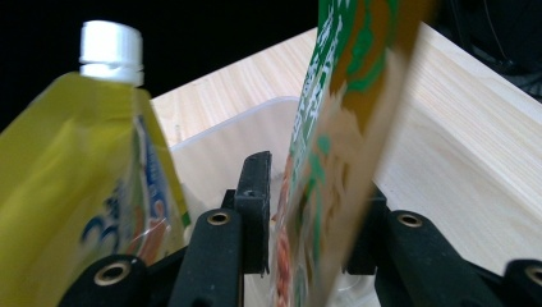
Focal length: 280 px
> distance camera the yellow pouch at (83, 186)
8.8 cm.
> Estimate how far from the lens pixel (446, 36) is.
110.9 cm.
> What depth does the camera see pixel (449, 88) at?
30.6 cm.
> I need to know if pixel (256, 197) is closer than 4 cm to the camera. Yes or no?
No.
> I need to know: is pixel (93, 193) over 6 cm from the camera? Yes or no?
Yes.
